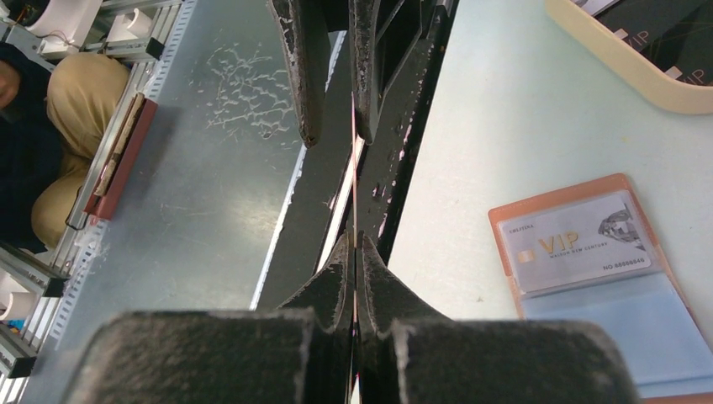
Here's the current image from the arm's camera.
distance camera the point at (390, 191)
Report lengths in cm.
36.0
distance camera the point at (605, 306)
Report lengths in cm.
25.7
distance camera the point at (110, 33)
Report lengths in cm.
72.0
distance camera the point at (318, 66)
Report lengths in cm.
14.7
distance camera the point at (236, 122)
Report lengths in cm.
48.9
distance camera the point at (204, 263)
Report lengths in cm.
44.4
